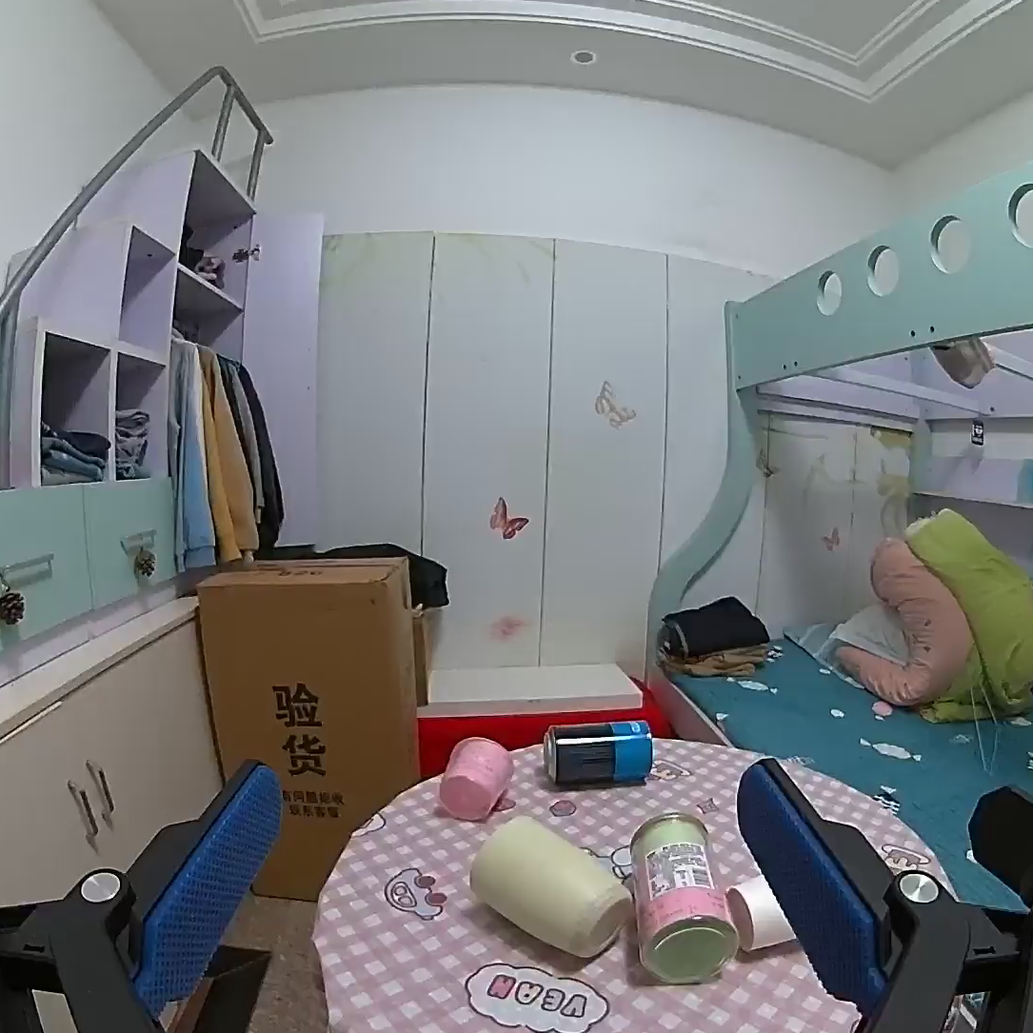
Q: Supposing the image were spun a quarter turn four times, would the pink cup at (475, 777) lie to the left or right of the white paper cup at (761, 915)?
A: Left
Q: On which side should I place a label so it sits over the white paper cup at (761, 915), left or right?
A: Right
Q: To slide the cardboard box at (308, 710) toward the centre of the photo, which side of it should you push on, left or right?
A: Left
